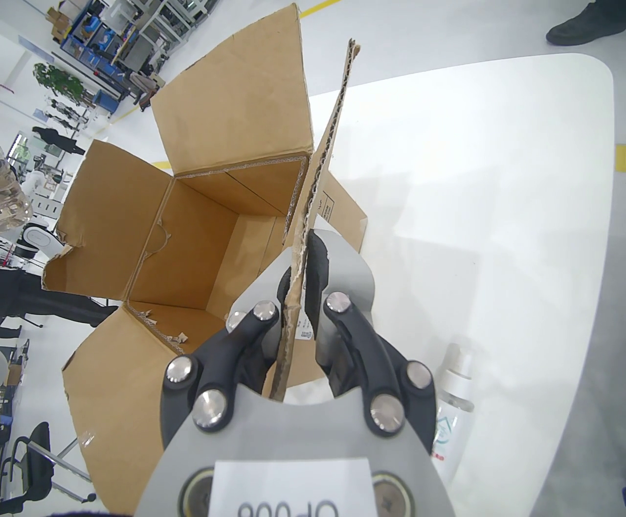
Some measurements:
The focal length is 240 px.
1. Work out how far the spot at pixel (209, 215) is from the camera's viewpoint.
about 0.446 m
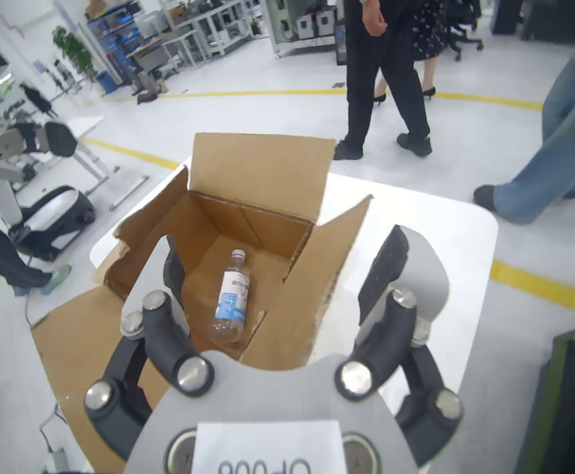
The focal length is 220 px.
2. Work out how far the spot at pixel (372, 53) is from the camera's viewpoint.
about 1.017 m
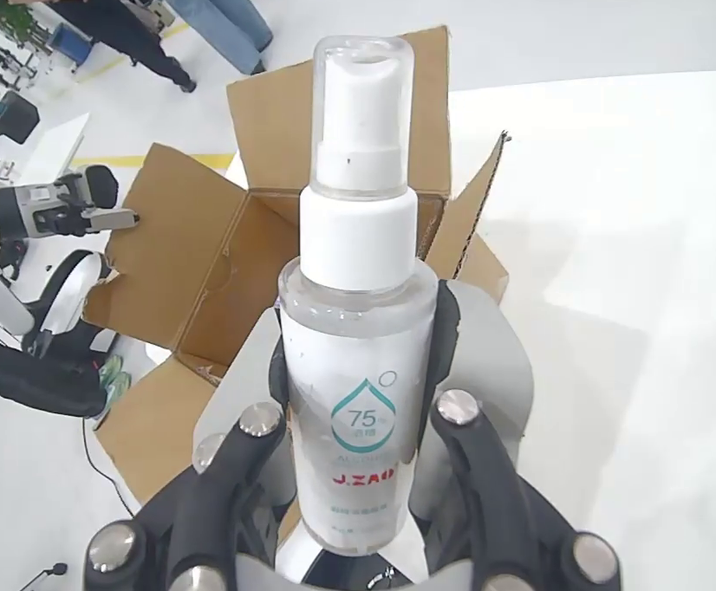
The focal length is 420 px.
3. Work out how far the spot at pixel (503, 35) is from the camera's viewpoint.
about 1.479 m
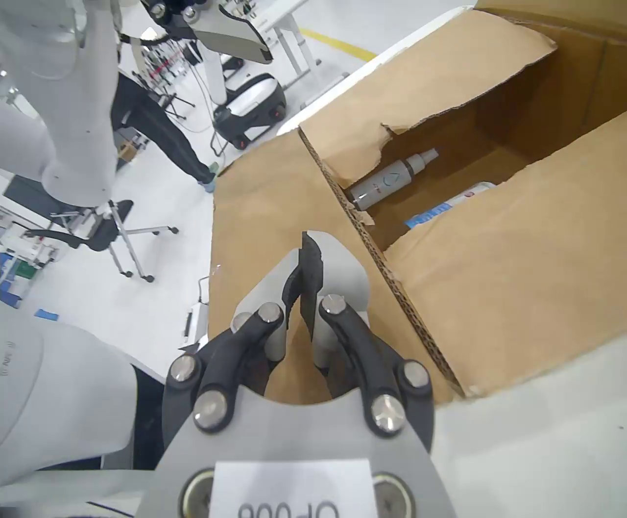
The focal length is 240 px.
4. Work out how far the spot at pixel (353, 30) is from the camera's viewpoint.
about 2.384 m
